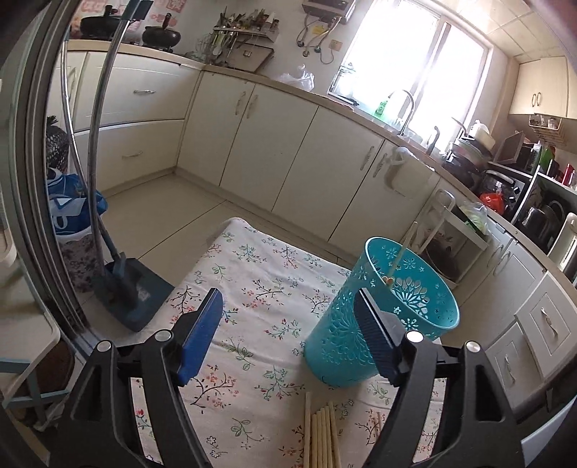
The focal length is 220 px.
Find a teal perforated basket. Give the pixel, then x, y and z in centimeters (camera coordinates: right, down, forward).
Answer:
[341, 342], at (5.5, 10.9, 19.9)

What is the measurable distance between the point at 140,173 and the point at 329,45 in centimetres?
159.5

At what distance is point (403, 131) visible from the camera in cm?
126.0

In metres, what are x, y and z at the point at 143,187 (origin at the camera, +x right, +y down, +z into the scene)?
(-0.869, -0.284, 1.121)

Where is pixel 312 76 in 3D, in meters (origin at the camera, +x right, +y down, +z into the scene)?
(0.161, -0.996, 1.140)

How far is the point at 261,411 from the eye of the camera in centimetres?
17.2

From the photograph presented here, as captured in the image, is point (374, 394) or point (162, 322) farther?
point (374, 394)

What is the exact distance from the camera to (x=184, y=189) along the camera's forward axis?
4.201 feet

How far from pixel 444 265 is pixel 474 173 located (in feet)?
2.529

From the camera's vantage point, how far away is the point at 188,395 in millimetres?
155

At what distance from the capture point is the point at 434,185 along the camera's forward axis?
3.213ft

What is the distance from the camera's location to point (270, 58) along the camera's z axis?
133.3 centimetres

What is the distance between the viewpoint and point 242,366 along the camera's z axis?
21.0cm

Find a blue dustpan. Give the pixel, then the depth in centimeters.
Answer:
[133, 295], 53.6 centimeters

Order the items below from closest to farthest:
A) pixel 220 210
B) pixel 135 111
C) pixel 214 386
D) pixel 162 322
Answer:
pixel 214 386
pixel 162 322
pixel 135 111
pixel 220 210

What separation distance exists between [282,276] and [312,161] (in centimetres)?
89.8

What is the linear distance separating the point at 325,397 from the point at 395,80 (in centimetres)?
189.5

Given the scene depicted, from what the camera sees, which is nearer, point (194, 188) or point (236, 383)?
point (236, 383)

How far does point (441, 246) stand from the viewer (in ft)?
3.371
